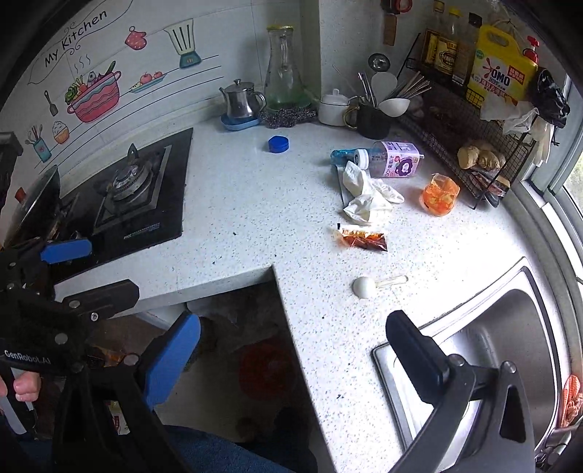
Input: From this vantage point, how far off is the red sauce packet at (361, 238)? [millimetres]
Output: approx. 303 millimetres
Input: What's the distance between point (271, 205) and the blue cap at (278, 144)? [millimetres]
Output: approx. 160 millimetres
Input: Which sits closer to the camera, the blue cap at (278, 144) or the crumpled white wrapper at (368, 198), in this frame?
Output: the crumpled white wrapper
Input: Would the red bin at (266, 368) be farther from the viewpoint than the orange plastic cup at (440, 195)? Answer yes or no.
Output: yes
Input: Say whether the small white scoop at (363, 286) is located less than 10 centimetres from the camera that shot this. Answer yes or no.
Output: no
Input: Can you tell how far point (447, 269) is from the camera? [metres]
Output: approx. 0.276 metres
